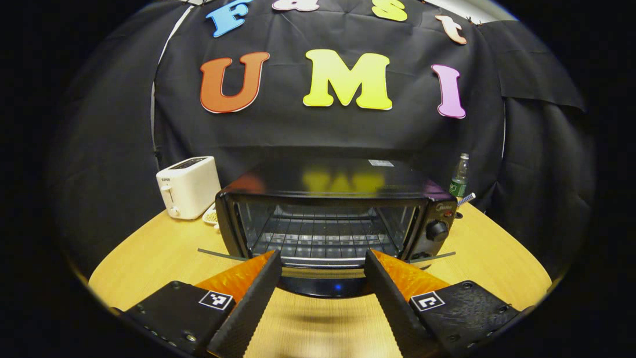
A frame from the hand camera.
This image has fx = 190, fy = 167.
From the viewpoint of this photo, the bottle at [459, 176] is 0.445 meters away.
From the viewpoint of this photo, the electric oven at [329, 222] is 0.368 meters away.
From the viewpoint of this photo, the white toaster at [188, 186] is 0.394 meters away.
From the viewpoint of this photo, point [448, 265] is 0.263 meters away.
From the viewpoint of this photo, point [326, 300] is 0.225 meters away.
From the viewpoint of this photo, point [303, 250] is 0.280 meters away.
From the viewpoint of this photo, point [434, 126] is 0.598 meters away.
